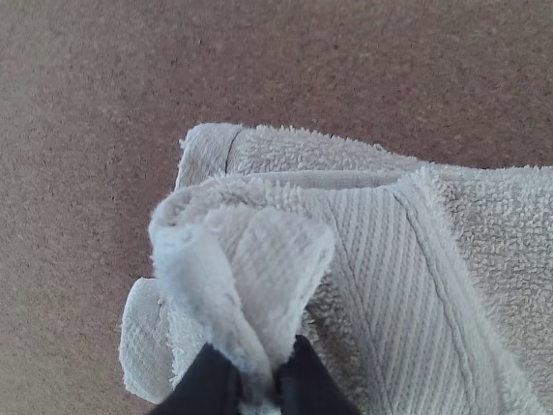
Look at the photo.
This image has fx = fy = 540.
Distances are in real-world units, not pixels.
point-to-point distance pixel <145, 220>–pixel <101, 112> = 42 millimeters
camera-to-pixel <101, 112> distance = 178 millimeters
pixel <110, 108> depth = 177 millimeters
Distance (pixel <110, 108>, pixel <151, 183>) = 32 millimeters
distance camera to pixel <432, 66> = 157 millimeters
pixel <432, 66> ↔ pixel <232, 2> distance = 70 millimeters
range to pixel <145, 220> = 175 millimeters
